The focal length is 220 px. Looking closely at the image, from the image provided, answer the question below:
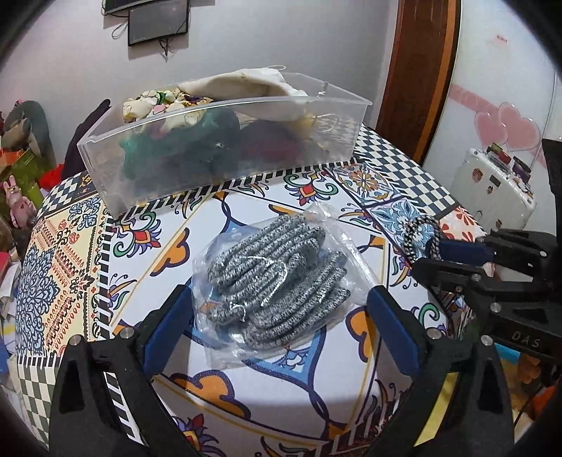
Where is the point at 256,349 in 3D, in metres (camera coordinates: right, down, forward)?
(-0.013, 0.062, 0.096)

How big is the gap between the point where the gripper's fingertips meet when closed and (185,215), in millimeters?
91

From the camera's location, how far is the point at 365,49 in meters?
1.436

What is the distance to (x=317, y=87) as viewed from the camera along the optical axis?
0.783ft

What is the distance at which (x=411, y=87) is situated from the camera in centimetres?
146.2

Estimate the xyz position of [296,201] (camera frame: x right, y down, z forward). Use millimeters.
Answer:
(13, -21, 175)

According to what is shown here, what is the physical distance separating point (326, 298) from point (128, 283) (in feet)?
0.408

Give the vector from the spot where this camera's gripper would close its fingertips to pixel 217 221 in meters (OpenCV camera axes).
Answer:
(-0.047, -0.039, 0.026)

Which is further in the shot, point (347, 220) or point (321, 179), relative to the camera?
point (321, 179)

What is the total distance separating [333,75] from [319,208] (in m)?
1.988

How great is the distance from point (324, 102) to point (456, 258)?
16.6 centimetres

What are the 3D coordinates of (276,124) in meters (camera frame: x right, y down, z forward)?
(-0.004, -0.082, 0.161)

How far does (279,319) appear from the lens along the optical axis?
9.2 cm

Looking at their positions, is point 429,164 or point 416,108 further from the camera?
point 416,108

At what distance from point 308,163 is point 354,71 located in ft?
6.904

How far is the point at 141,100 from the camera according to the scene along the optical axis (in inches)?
5.44

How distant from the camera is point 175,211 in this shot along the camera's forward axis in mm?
160

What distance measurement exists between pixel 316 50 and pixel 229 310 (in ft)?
6.432

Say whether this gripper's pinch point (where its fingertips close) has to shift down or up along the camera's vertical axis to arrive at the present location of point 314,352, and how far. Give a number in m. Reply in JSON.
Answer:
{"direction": "down", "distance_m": 0.031}

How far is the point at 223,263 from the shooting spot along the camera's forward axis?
0.106 meters

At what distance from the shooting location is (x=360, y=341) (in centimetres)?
10.2

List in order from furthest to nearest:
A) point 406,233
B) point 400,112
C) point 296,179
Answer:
point 400,112
point 296,179
point 406,233

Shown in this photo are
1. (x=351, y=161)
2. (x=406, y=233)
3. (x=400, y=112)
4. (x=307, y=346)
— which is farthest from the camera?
(x=400, y=112)

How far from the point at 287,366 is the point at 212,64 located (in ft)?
5.418

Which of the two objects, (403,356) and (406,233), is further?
(406,233)

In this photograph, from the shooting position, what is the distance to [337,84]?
5.403ft

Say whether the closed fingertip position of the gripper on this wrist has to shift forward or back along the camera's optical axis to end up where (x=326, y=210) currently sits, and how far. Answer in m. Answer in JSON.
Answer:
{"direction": "forward", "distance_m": 0.040}
